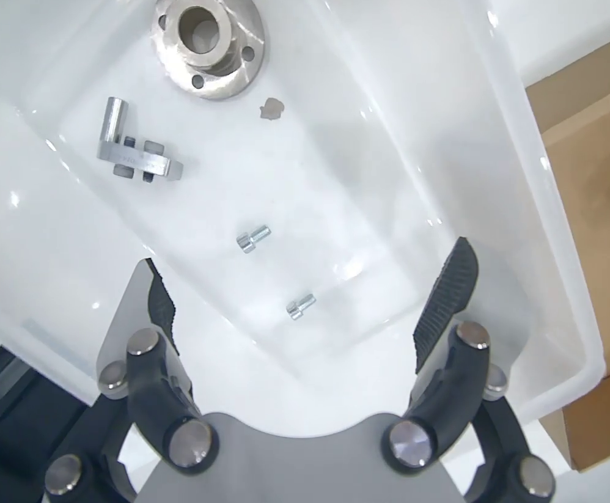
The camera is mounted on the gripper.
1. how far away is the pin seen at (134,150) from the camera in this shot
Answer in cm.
approx. 16.4 cm
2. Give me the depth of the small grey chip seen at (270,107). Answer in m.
approx. 0.167 m
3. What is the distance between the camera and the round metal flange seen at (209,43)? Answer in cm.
approx. 14.9 cm
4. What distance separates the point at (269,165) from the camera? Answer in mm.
approx. 184 mm
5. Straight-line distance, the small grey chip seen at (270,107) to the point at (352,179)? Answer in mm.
approx. 68 mm
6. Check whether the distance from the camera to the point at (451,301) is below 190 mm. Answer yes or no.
yes
